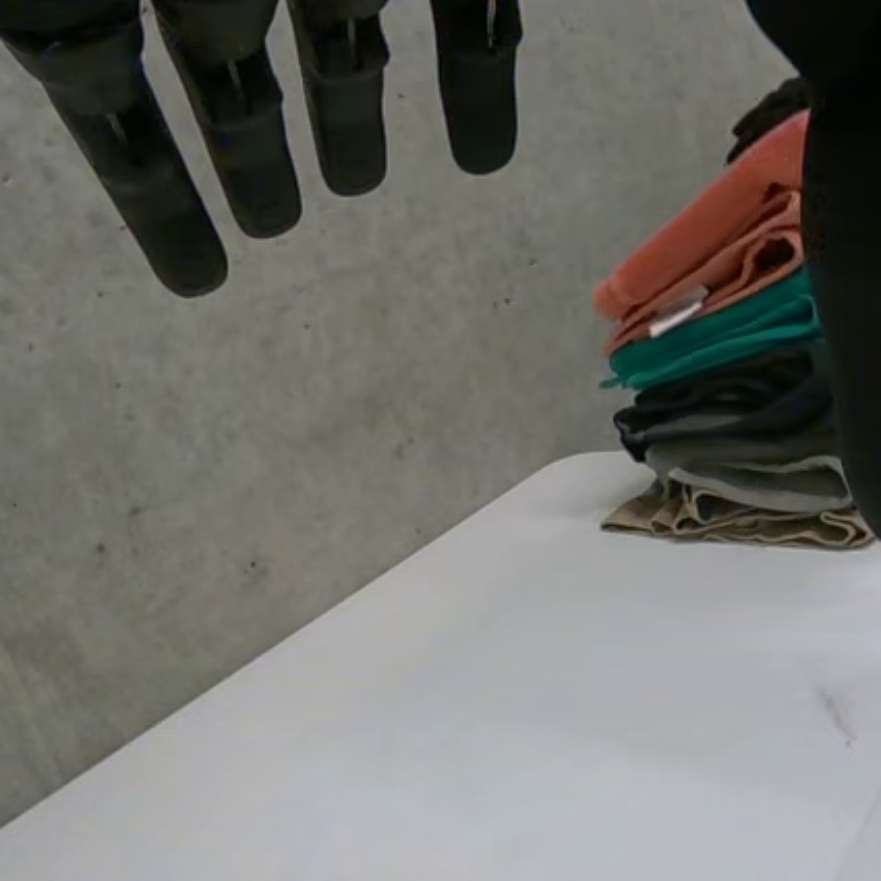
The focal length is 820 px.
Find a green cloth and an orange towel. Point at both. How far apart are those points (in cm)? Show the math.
Green cloth: at (776, 316), depth ≈ 56.7 cm
Orange towel: at (730, 206), depth ≈ 58.5 cm
Difference across the image ≈ 8.6 cm
Depth difference = 58.5 − 56.7 = 1.8 cm
Straight-line distance = √(difference across the image² + depth difference²) = √(8.6² + 1.8²) = 8.8 cm
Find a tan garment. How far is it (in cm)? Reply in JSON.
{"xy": [674, 510], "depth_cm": 67.8}
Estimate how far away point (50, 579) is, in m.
0.626
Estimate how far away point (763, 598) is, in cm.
54.5
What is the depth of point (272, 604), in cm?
75.6
